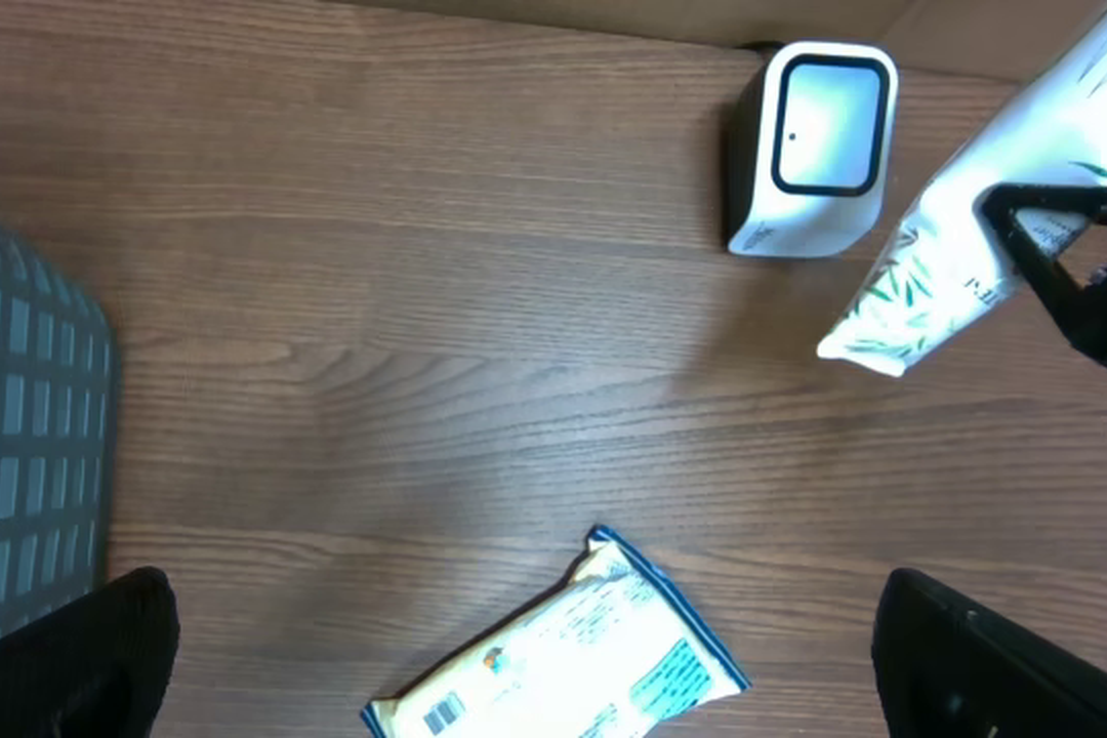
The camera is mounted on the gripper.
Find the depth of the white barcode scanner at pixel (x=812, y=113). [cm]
41.6 cm
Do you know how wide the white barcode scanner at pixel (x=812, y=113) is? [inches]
3.9 in
